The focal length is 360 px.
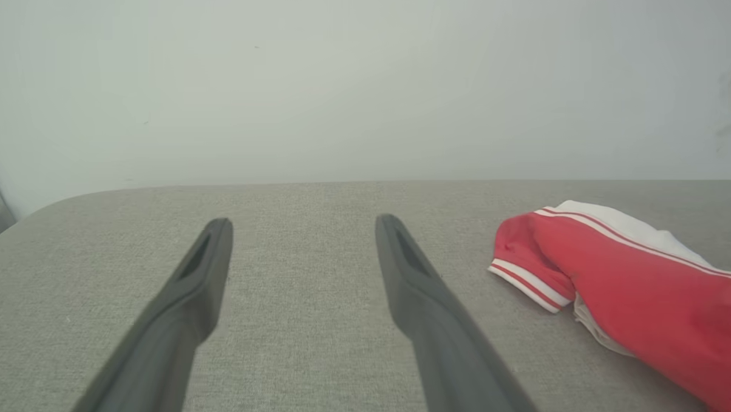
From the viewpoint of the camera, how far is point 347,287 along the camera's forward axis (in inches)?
11.50

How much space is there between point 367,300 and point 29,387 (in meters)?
0.23

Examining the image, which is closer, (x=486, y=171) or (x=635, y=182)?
(x=635, y=182)

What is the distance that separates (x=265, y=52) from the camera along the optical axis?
0.56 m

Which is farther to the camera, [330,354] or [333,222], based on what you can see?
[333,222]

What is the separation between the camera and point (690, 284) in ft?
0.77

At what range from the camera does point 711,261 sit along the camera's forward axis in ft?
1.14

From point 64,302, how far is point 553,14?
73.2 centimetres

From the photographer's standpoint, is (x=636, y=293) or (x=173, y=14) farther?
(x=173, y=14)

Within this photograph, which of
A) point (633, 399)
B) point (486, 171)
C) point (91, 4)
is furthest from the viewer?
point (486, 171)

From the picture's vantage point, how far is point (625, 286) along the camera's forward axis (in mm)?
242

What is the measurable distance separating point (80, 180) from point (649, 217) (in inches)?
34.92

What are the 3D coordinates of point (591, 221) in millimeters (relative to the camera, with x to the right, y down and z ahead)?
(177, 12, 303)

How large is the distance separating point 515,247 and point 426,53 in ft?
1.30

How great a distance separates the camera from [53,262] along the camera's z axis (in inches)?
12.04

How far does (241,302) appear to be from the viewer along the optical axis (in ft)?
0.89

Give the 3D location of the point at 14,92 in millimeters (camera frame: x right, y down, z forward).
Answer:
(-611, -200, 535)

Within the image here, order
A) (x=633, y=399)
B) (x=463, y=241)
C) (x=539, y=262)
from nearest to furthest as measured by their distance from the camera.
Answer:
(x=633, y=399) < (x=539, y=262) < (x=463, y=241)

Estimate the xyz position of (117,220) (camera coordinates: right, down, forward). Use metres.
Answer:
(-0.282, 0.016, 0.376)

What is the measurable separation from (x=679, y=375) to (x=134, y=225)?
458mm

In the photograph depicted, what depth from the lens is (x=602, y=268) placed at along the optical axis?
0.26 meters

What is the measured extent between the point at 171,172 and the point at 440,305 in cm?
68.8

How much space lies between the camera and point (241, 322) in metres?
0.26
